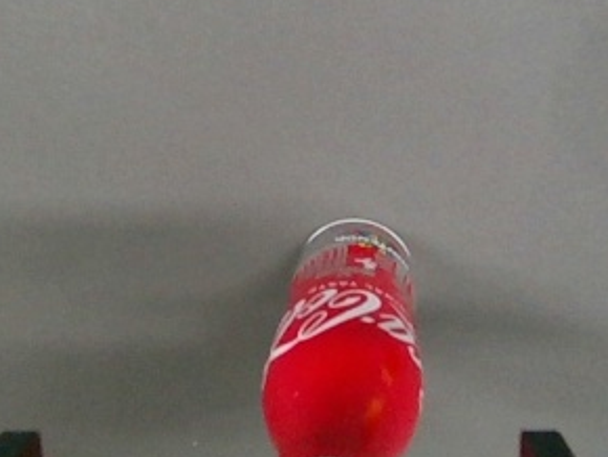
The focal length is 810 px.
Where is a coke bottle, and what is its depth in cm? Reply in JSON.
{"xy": [344, 416], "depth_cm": 20.9}
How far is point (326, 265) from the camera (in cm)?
29.9
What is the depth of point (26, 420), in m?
0.384
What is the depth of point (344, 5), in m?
0.335
